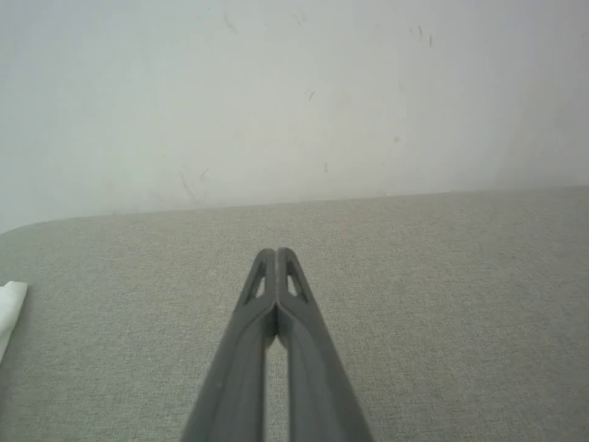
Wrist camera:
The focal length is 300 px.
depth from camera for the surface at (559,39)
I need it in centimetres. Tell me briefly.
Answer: The distance from the camera to the surface at (559,39) is 46.3 cm.
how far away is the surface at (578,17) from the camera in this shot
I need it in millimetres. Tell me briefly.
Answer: Seen from the camera, the surface at (578,17) lies at a depth of 444 mm.
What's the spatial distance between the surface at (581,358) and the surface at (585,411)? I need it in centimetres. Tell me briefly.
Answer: The distance of the surface at (581,358) from the surface at (585,411) is about 4.3 cm.
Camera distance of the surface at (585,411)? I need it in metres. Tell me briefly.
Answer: Seen from the camera, the surface at (585,411) lies at a depth of 0.194 m.
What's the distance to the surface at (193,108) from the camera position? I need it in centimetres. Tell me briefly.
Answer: The distance from the camera to the surface at (193,108) is 48.5 cm.
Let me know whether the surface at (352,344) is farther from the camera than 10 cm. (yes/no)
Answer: Yes
